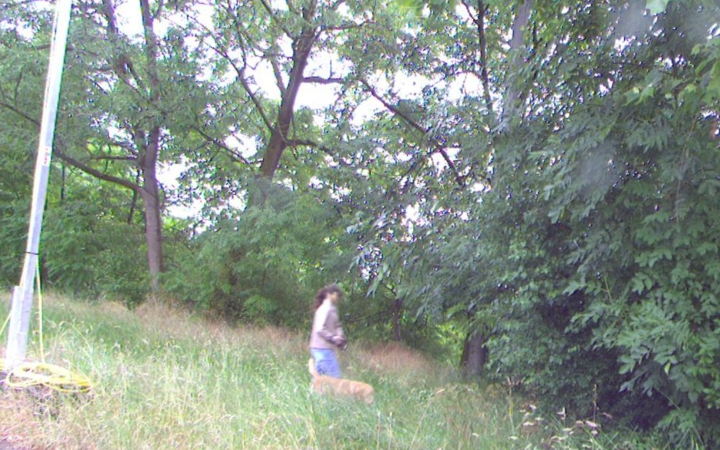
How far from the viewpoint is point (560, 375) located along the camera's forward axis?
552cm

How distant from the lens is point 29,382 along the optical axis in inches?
231

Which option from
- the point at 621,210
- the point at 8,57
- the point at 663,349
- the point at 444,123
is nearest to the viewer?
the point at 663,349

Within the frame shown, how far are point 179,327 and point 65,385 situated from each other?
27.8 feet

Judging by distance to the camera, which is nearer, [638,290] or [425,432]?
[638,290]

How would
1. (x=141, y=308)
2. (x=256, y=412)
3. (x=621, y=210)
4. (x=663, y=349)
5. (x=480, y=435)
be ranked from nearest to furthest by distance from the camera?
1. (x=663, y=349)
2. (x=621, y=210)
3. (x=480, y=435)
4. (x=256, y=412)
5. (x=141, y=308)

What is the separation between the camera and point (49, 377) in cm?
609

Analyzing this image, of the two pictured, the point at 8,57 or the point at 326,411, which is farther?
the point at 8,57

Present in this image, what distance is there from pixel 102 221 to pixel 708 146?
1903 cm

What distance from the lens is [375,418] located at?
684cm

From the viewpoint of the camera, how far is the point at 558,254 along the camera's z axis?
211 inches

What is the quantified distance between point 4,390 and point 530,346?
3.87 meters

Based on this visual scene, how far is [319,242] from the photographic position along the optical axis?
47.1ft

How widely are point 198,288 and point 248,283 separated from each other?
50.7 inches

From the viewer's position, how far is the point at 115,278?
17.1 metres

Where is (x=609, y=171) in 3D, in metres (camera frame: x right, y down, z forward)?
(1.44, -0.31, 4.28)

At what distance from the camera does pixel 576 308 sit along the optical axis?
540 cm

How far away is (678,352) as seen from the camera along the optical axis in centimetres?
396

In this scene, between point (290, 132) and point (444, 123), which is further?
point (290, 132)

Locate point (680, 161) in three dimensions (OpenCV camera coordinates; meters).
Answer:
(1.75, -0.35, 3.98)

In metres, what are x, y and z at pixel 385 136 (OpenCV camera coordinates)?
(0.48, -1.47, 13.53)

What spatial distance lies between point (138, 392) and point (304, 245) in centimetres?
801

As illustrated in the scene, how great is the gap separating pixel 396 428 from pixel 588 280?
255 centimetres
